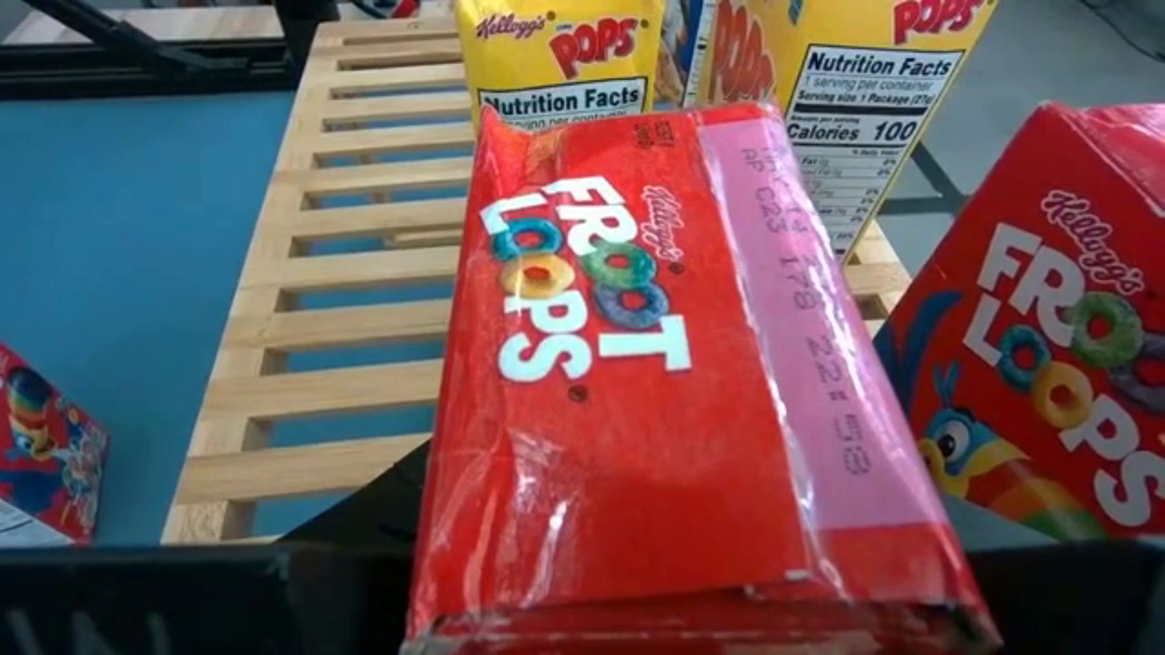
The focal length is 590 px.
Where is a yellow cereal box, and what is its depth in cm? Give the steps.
Location: (559, 53)
Edge pixels: (465, 64), (656, 64)
Size in pixels = 656 − 465 = 191 px
Real size ≈ 3.9 cm
Distance = focal length × real size / size in pixels = 590 × 3.9 / 191 = 12.0 cm
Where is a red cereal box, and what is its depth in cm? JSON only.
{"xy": [681, 508], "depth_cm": 5.2}
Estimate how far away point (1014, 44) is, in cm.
240.1
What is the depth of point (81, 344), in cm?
40.4
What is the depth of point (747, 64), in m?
0.17
